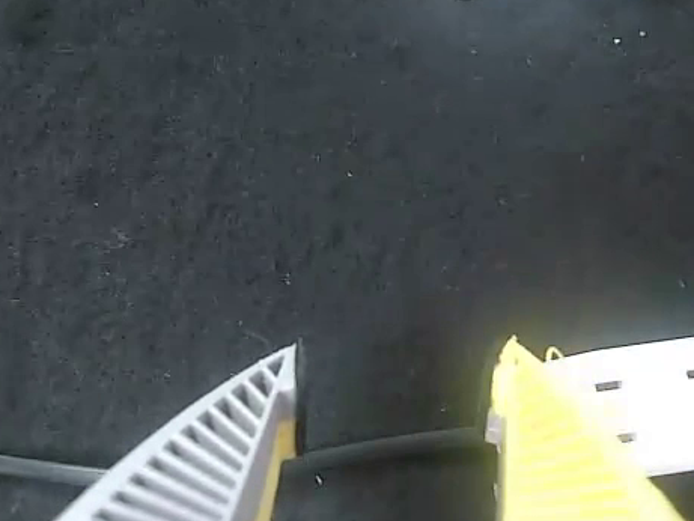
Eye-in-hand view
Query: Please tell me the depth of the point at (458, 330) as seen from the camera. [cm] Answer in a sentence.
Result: I'd say 17.7 cm.
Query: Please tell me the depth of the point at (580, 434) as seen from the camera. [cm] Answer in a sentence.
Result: I'd say 9.6 cm.
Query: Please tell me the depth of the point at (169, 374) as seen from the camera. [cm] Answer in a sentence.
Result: I'd say 17.2 cm.
